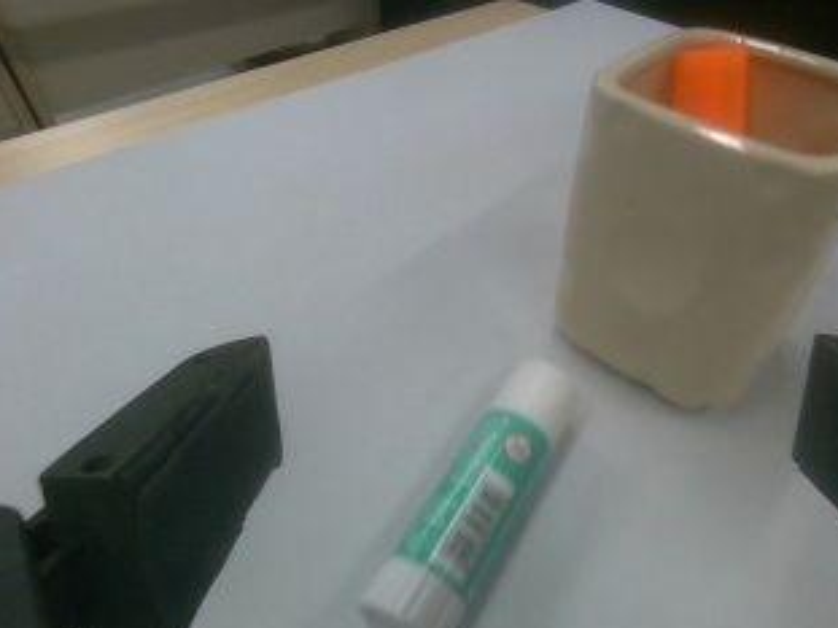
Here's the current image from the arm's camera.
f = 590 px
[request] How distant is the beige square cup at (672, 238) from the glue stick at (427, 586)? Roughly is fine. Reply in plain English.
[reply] Looks like 12 cm.
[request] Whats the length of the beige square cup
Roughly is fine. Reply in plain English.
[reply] My estimate is 12 cm.
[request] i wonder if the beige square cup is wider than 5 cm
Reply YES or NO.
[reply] YES.
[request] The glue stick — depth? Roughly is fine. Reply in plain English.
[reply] Somewhere near 15 cm.
